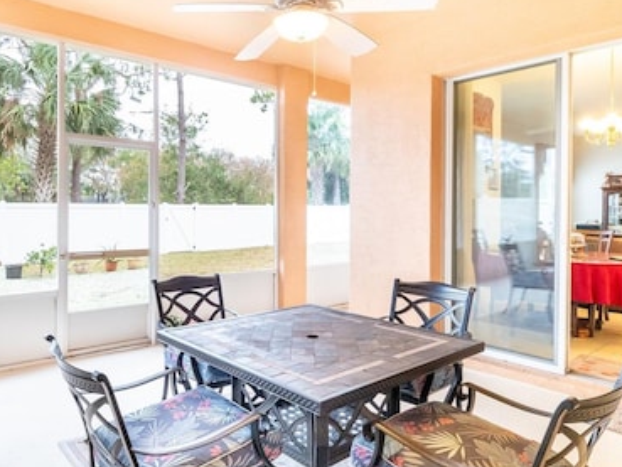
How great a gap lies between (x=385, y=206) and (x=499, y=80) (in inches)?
52.3

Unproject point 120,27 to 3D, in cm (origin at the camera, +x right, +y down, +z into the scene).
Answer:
(-169, -182, 380)

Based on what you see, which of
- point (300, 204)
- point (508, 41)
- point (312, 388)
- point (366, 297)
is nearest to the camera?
point (312, 388)

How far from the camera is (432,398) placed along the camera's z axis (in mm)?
3178

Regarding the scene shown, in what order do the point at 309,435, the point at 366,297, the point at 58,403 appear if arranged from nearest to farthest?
the point at 309,435
the point at 58,403
the point at 366,297

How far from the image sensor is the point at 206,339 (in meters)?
2.03

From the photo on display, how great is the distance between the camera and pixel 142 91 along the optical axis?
13.3 feet

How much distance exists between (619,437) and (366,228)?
222 cm

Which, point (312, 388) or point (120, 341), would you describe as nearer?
point (312, 388)

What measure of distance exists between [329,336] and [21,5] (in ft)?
11.1

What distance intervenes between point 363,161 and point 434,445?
3.04 m

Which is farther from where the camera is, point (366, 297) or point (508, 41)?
point (366, 297)

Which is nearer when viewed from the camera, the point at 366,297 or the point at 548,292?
the point at 548,292

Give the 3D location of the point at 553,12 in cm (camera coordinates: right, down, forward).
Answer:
(159, -149, 337)

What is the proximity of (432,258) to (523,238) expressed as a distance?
0.66 meters

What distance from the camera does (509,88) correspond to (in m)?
3.89

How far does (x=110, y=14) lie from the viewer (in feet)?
11.8

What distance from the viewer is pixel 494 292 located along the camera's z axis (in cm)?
396

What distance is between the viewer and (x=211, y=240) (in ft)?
15.3

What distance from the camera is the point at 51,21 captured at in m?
3.39

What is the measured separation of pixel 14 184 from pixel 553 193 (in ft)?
13.3

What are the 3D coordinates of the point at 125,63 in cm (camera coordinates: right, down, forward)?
(-170, -155, 394)

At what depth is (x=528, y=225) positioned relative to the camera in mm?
3778
